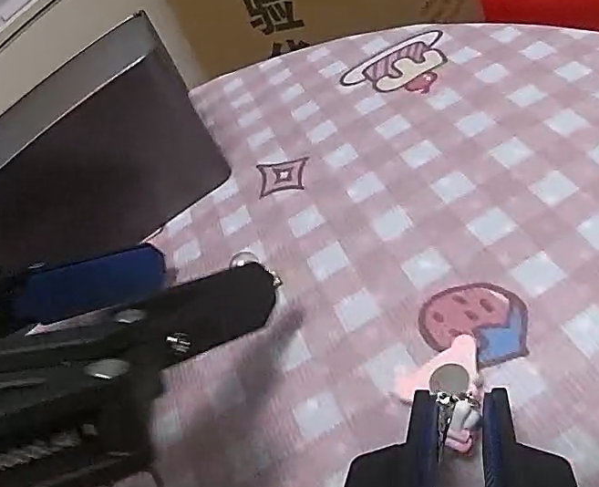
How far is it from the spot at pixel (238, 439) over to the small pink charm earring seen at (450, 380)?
2.6 in.
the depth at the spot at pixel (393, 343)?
6.1 in.
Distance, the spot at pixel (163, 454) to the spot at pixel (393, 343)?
3.2 in.
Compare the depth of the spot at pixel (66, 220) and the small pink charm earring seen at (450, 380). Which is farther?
The spot at pixel (66, 220).
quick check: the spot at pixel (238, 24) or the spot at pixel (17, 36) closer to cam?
The spot at pixel (17, 36).
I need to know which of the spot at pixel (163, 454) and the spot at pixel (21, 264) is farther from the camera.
The spot at pixel (21, 264).
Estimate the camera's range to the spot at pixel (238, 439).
6.2 in.
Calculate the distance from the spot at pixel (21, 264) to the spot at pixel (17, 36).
27.4 in.
